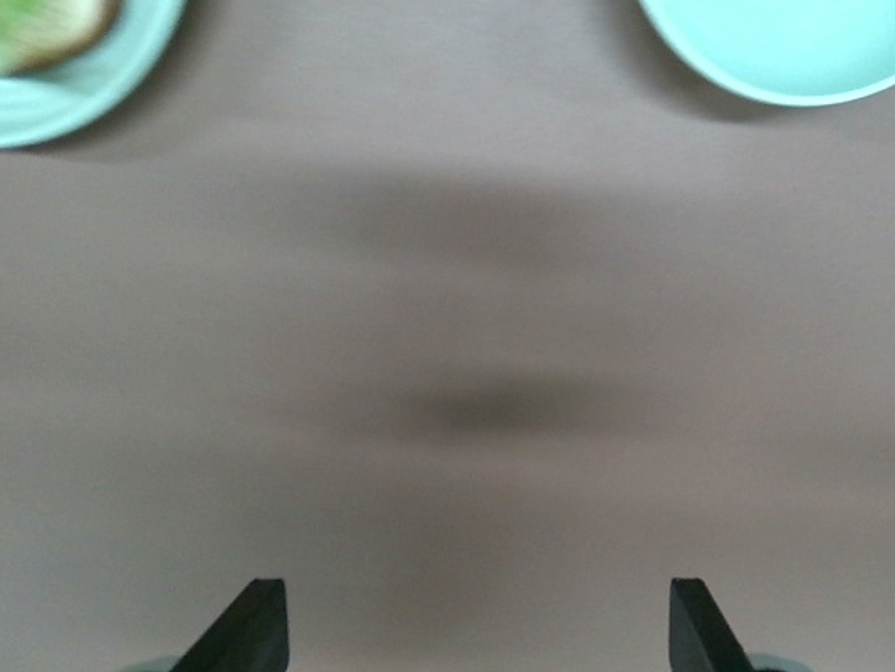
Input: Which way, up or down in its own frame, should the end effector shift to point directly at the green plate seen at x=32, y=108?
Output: Up
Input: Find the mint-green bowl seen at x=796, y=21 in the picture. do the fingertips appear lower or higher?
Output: Lower
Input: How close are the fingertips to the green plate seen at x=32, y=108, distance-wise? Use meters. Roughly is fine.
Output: 0.27 m
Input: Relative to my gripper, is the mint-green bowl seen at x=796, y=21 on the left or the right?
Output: Right
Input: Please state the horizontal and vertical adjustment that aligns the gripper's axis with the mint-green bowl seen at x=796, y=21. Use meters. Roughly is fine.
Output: Right 0.12 m, up 0.18 m
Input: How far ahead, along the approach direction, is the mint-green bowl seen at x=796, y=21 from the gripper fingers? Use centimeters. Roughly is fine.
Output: 10 cm
